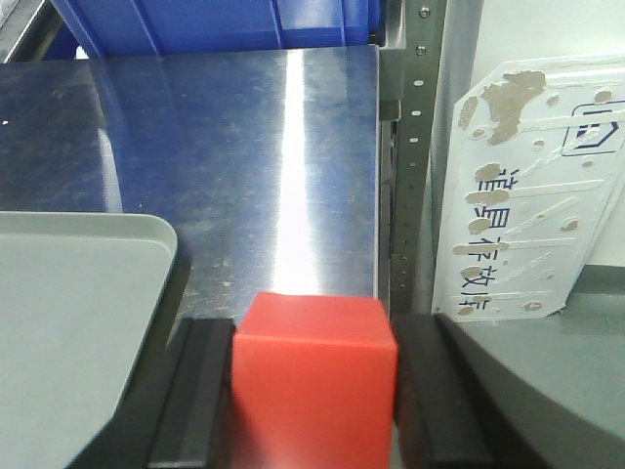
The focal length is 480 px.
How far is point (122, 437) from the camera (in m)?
0.075
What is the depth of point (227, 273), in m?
0.321
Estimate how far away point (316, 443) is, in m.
0.099
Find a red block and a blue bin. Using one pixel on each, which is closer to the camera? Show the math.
Red block: pixel (315, 357), depth ≈ 9.7 cm
Blue bin: pixel (111, 26), depth ≈ 51.0 cm
Depths: 9.7 < 51.0
Answer: red block
